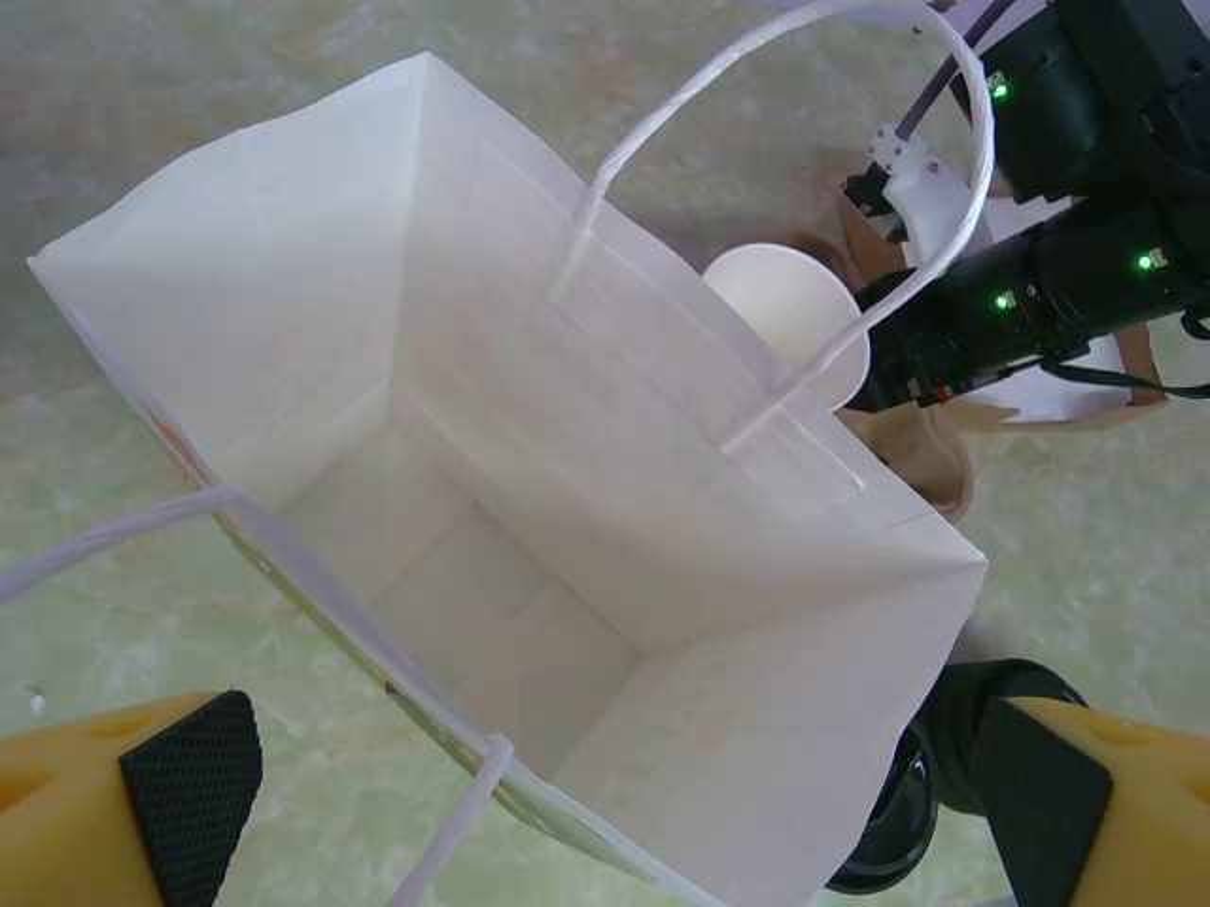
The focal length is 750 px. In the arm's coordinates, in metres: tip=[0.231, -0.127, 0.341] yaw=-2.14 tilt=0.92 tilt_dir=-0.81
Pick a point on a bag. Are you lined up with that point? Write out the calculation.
Bag: pixel (371, 310)
Going straight down, the gripper lands at: (430, 728)
Offset right in the image ≈ -0.049 m
Offset up in the image ≈ 0.158 m
Image right, in the arm's axes = (cos(yaw), sin(yaw)) = (cos(-2.14), sin(-2.14)) = (-0.539, -0.842)
Image up, in the arm's axes = (-sin(yaw), cos(yaw)) = (0.842, -0.539)
Move = offset right × image right + offset up × image up = -0.049 × (-0.539, -0.842) + 0.158 × (0.842, -0.539) = (0.159, -0.044) m
New position = tip + move = (0.231, -0.127) + (0.159, -0.044) = (0.390, -0.171) m
Distance to move = √(0.159² + (-0.044)²) = 0.165 m
Lined up (within 0.02 m)? 0.165 ≥ 0.02, so no
